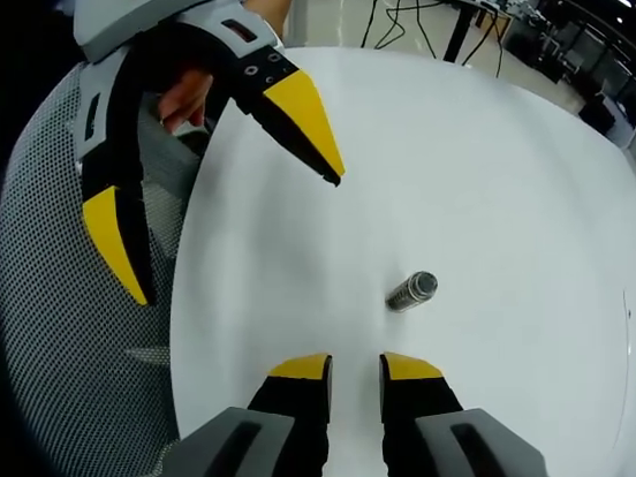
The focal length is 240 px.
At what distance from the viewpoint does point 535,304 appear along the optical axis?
0.481 feet

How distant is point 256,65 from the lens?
0.287 feet

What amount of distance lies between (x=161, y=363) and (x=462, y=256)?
10.58 inches

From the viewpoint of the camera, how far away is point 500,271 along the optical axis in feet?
0.533

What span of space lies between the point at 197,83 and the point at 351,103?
19.3cm

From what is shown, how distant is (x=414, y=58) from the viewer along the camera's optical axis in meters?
0.315

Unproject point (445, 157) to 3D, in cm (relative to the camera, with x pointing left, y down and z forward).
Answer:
(-12.6, -8.4, 21.3)

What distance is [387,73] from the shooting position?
28.5 cm

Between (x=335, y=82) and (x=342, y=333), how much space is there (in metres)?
0.292

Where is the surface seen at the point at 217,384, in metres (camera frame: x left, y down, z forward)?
(0.075, 0.101, 0.140)

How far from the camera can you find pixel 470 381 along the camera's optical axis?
129 millimetres

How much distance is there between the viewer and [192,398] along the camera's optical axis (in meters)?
0.136

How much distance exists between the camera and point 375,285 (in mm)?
165

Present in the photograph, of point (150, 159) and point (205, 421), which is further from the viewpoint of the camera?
point (150, 159)

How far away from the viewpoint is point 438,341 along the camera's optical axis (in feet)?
0.475

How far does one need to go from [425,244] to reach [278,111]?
5.62 inches

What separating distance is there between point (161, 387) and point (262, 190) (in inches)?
7.64

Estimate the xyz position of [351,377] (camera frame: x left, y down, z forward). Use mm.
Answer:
(-20, 90, 140)

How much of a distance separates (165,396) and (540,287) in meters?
0.350

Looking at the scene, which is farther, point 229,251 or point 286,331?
point 229,251

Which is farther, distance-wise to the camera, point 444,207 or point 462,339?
point 444,207
